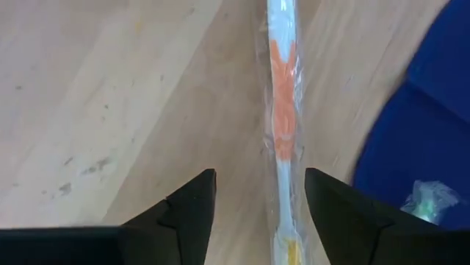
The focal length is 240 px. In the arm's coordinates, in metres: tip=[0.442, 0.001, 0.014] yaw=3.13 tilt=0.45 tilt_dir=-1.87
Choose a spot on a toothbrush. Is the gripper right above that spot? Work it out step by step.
Toothbrush: pixel (280, 61)
Going straight down, the gripper lands at: (253, 174)
Error right in the image ≈ 0.014 m
Error up in the image ≈ 0.059 m
Image right, in the arm's axes = (cos(yaw), sin(yaw)) = (cos(3.13), sin(3.13)) = (-1.000, 0.012)
Image up, in the arm's axes = (-sin(yaw), cos(yaw)) = (-0.012, -1.000)
Move = error right * image right + error up * image up = 0.014 * (-1.000, 0.012) + 0.059 * (-0.012, -1.000) = (-0.015, -0.059) m
New position = tip + move = (0.442, 0.001) + (-0.015, -0.059) = (0.427, -0.058) m
Distance to move = sqrt((-0.015)^2 + (-0.059)^2) = 0.061 m
Lined up (within 0.02 m)? 0.061 >= 0.02, so no
